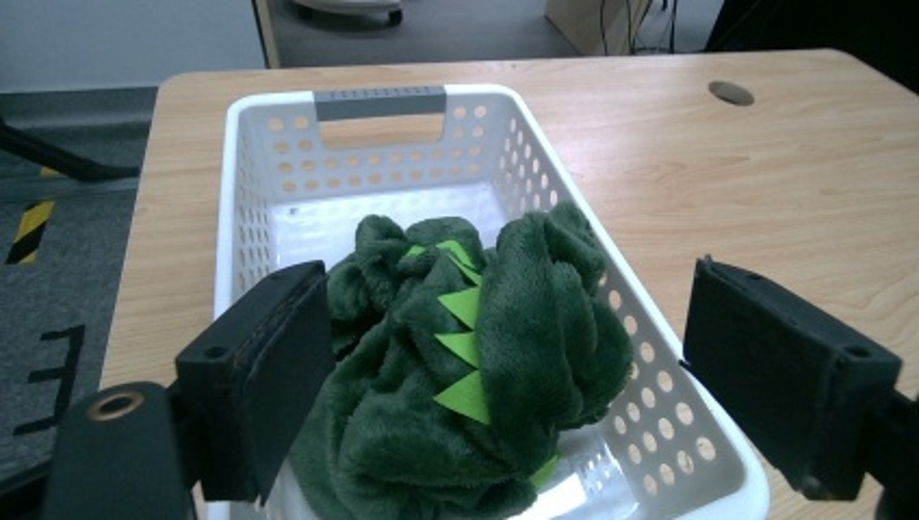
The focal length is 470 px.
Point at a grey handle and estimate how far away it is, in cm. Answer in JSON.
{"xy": [406, 100], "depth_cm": 28.7}
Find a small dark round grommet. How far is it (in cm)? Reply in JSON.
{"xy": [725, 92], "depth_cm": 49.4}
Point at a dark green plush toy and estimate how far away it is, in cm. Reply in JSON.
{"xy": [484, 352], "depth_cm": 15.7}
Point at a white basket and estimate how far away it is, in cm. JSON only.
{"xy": [662, 462], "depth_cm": 20.0}
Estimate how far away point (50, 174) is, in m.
1.111
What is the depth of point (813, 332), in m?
0.068
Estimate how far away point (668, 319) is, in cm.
29.1
